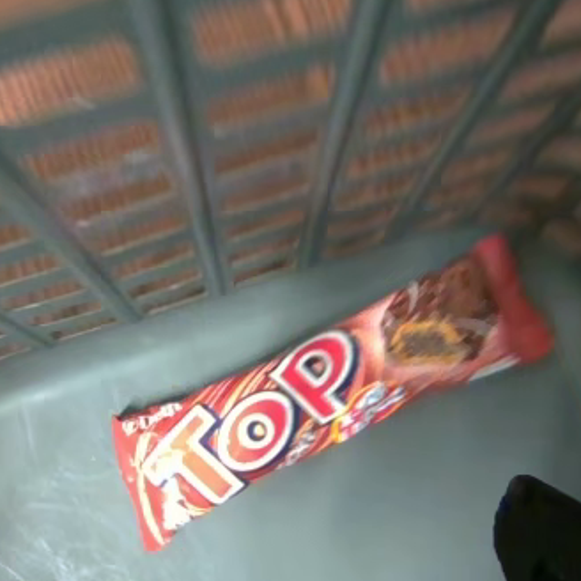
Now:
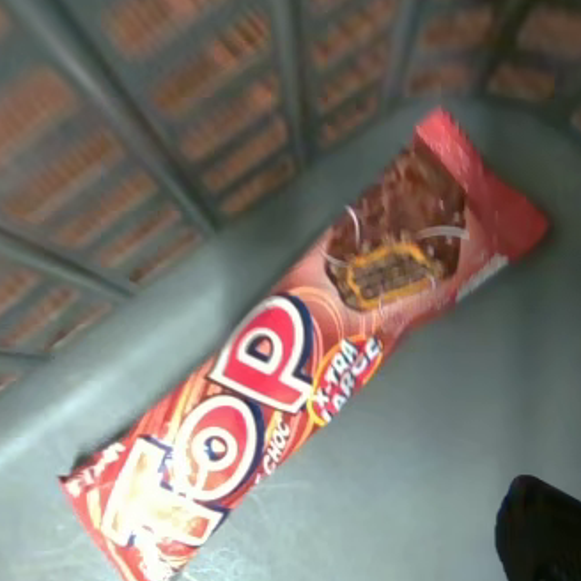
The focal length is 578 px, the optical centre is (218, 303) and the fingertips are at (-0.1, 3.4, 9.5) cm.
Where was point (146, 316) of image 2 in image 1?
[222, 313]
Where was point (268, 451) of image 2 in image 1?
[294, 447]
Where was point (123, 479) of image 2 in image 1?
[174, 432]
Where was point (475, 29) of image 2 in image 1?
[552, 190]
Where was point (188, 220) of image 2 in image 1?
[299, 250]
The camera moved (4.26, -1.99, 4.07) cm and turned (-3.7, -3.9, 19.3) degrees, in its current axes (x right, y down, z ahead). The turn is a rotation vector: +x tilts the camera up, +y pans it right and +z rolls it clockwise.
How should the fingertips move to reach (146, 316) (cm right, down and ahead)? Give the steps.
Match in image 1: (222, 313)
Lens distortion: small
Corrected for the turn = (222, 313) rotated by (3.7, 3.9, -19.3) degrees = (258, 268)
Shift in x = 258 - 146 = 112 px
Pixels from centre = 258 - 218 = 40 px
Depth = (focal length * move right - pixels from centre * move ahead) / shift = (578 * 4.26 - 40 * 4.07) / 112 = (2462.28 - 162.8) / 112 = 2299.48 / 112 = 20.5 cm
Right of the camera = (x - centre x) * depth / focal length = (146 - 218) * 20.5 / 578 = -2.6 cm
Down from the camera = (y - centre y) * depth / focal length = (316 - 303) * 20.5 / 578 = 0.5 cm
Offset = (right, down, depth) - fingertips = (-2.6, 0.5, 20.5) - (-0.1, 3.4, 9.5) = (-2.5, -2.9, 11.0) cm
Is that point where the fingertips would close? no
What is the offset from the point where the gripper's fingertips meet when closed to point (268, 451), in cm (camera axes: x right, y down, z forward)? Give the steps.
Match in image 1: (294, 447)
Lens distortion: small
Corrected for the turn = (294, 447) rotated by (3.7, 3.9, -19.3) degrees = (370, 371)
Shift in x = 370 - 268 = 102 px
Pixels from centre = 370 - 218 = 152 px
Depth = (focal length * move right - pixels from centre * move ahead) / shift = (578 * 4.26 - 152 * 4.07) / 102 = (2462.28 - 618.64) / 102 = 1843.64 / 102 = 18.1 cm
Right of the camera = (x - centre x) * depth / focal length = (268 - 218) * 18.1 / 578 = 1.6 cm
Down from the camera = (y - centre y) * depth / focal length = (451 - 303) * 18.1 / 578 = 4.6 cm
Offset = (right, down, depth) - fingertips = (1.6, 4.6, 18.1) - (-0.1, 3.4, 9.5) = (1.7, 1.2, 8.6) cm
Is that point where the fingertips would close? no
